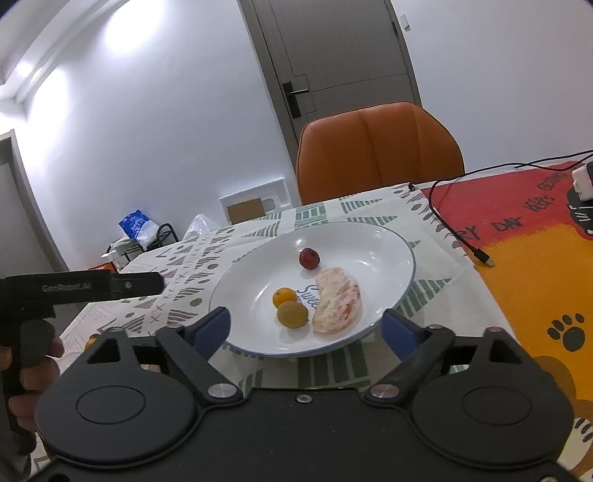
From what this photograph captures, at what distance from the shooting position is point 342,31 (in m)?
1.270

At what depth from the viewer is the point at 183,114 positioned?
153.5 cm

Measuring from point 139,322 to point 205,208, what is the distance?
1612 mm

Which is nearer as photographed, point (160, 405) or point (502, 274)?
point (160, 405)

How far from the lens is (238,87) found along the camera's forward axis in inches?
57.49

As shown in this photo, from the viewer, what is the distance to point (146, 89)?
4.717 feet

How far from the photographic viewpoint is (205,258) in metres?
0.457

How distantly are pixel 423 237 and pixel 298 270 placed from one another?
0.159 m

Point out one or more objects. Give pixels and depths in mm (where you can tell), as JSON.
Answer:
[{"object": "black cable", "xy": [457, 235]}, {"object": "little orange citrus", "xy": [284, 297], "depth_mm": 258}, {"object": "peeled pale pomelo segment", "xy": [337, 301], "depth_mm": 240}, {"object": "orange leather chair", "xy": [378, 148], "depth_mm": 740}, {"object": "small red round fruit", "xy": [308, 258], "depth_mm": 320}, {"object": "small yellow-green round fruit", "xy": [293, 314], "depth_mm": 238}]

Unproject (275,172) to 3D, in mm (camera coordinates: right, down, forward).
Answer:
(-182, -455, 1704)

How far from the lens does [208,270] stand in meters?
0.414

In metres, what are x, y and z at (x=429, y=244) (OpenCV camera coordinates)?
(0.146, 0.000, 0.300)

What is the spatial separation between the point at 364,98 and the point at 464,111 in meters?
0.656

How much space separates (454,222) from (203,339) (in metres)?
0.352

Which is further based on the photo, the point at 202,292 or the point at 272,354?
the point at 202,292

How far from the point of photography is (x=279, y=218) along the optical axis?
522 mm

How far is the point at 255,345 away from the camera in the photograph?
0.215 meters
